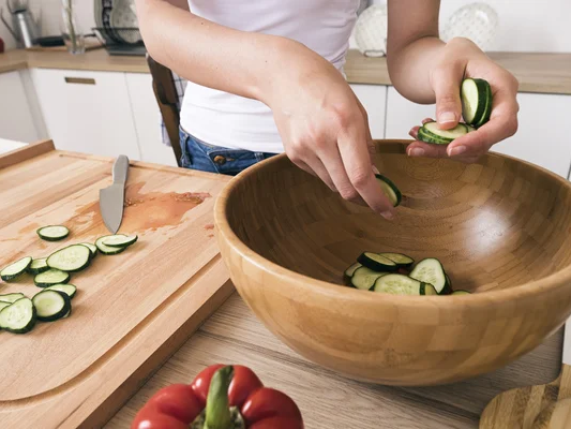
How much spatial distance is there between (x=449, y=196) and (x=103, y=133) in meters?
2.24

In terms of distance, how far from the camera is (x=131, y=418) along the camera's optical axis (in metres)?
0.42

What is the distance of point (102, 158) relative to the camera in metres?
1.06

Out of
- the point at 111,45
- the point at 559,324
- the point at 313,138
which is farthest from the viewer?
the point at 111,45

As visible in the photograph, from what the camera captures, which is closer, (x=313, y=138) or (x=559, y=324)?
(x=559, y=324)

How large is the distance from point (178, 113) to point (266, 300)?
1.13 meters

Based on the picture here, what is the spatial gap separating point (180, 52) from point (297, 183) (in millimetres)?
236

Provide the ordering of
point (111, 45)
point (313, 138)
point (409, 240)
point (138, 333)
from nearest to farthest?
point (313, 138) → point (138, 333) → point (409, 240) → point (111, 45)

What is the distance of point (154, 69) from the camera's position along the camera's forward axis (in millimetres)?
1267

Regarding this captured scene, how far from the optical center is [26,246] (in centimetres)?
73

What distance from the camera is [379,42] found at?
6.18ft

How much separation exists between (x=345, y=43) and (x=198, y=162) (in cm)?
42

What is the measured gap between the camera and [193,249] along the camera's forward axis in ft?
2.25

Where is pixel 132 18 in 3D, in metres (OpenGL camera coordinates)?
(-0.76, 0.98, -2.31)

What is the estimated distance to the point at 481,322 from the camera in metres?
0.30

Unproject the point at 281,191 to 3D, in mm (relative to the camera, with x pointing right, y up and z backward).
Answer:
(-6, 30, -599)

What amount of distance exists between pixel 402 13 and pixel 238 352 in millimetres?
695

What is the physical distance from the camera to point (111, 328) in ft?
1.72

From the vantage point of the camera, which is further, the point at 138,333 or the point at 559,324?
the point at 138,333

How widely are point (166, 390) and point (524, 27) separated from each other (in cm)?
202

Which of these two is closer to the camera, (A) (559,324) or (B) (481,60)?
(A) (559,324)

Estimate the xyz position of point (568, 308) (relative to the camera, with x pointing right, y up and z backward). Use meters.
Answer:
(0.20, -0.07, -0.33)

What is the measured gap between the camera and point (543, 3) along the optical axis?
5.80 ft
